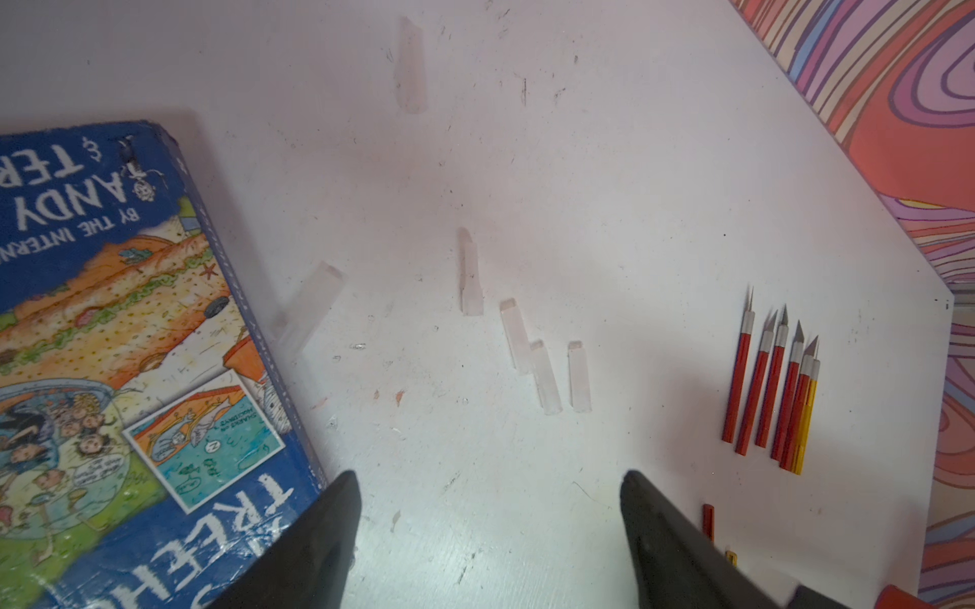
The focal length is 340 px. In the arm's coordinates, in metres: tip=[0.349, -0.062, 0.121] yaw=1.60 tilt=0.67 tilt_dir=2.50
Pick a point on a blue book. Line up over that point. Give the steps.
Blue book: pixel (132, 343)
Going straight down, the gripper lands at: (405, 403)
Error right in the picture ~ -0.105 m
Error up in the picture ~ 0.038 m
Picture right, in the arm's axes = (cos(yaw), sin(yaw)) = (cos(1.60), sin(1.60)) = (-0.029, 1.000)
Picture up, in the arm's axes = (-sin(yaw), cos(yaw)) = (-1.000, -0.029)
Move = error right * picture right + error up * picture up = -0.105 * (-0.029, 1.000) + 0.038 * (-1.000, -0.029) = (-0.035, -0.106) m
New position = tip + move = (0.349, -0.062) + (-0.035, -0.106) = (0.314, -0.168) m
Length of the move = sqrt((-0.035)**2 + (-0.106)**2) = 0.112 m
Lined up before the move (within 0.02 m)? 0.112 >= 0.02, so no
